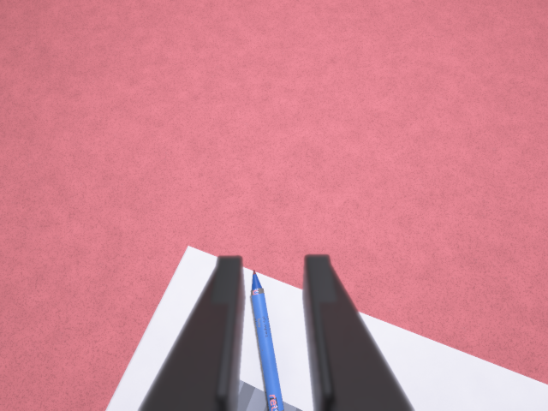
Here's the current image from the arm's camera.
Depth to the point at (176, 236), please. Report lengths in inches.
I'd estimate 41.1 in.
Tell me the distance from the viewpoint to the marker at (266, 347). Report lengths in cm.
Its depth is about 27.1 cm.
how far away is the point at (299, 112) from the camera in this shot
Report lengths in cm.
That's 122.3 cm.
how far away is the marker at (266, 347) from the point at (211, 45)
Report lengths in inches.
I get 52.1 in.
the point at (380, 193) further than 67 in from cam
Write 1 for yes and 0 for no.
0
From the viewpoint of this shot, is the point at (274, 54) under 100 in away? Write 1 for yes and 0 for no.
1
